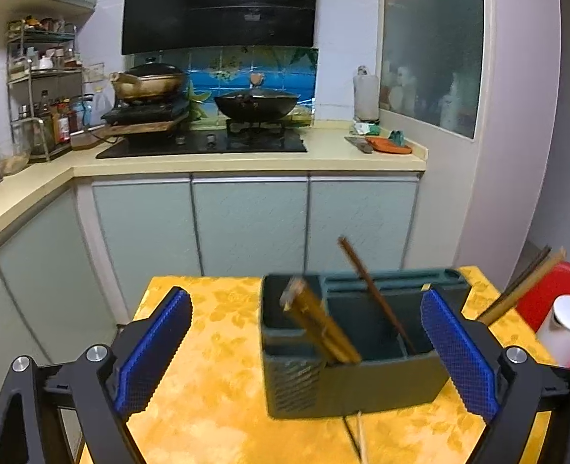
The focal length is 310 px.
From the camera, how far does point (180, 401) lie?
319 millimetres

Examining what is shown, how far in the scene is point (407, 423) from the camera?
28.9 centimetres

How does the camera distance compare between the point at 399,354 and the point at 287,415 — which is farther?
the point at 287,415

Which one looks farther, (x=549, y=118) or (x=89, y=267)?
(x=89, y=267)

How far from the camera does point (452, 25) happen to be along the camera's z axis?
0.641 metres

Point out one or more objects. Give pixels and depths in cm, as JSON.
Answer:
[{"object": "holder", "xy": [354, 381], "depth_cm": 26.4}]

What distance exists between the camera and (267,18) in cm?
102.0

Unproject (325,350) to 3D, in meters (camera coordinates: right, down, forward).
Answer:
(0.031, 0.093, 0.227)

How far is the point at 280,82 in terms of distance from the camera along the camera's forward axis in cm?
127.3

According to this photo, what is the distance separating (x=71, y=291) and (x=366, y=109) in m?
1.385

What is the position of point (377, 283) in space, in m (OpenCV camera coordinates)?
(0.086, 0.049, 0.277)

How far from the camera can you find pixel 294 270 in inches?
42.28

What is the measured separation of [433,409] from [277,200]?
74.6 cm

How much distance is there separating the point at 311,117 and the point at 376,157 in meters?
0.534

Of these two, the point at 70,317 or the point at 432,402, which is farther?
the point at 70,317

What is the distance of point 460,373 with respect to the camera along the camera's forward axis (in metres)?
0.076

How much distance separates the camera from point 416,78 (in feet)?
3.058

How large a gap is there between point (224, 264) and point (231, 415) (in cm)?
75.4
